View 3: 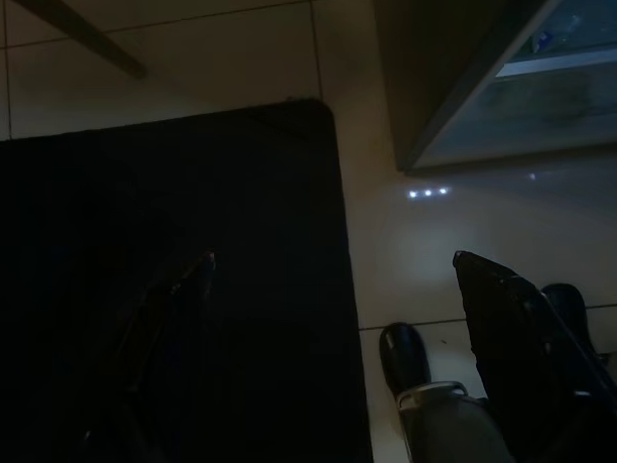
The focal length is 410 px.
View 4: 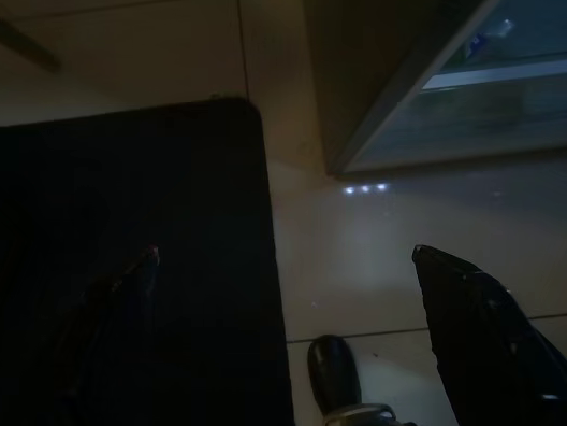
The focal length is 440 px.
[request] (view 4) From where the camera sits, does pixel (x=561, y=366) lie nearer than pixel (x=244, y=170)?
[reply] yes
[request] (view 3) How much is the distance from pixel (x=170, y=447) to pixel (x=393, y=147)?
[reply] The direct distance between pixel (x=170, y=447) and pixel (x=393, y=147) works out to 24.5 inches.
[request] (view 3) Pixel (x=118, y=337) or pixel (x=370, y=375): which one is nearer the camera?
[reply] Checking pixel (x=118, y=337) against pixel (x=370, y=375), the one with less depth is pixel (x=118, y=337).
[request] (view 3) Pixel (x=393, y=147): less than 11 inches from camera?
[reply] no
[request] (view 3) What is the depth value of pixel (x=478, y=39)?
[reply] Pixel (x=478, y=39) lies at roughly 9.7 inches from the camera.
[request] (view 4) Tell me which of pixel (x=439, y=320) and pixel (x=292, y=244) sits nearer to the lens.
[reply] Looking at pixel (x=439, y=320) and pixel (x=292, y=244), what sits nearer the lens is pixel (x=439, y=320).
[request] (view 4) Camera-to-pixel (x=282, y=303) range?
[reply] The camera sees pixel (x=282, y=303) at a depth of 24.9 inches.
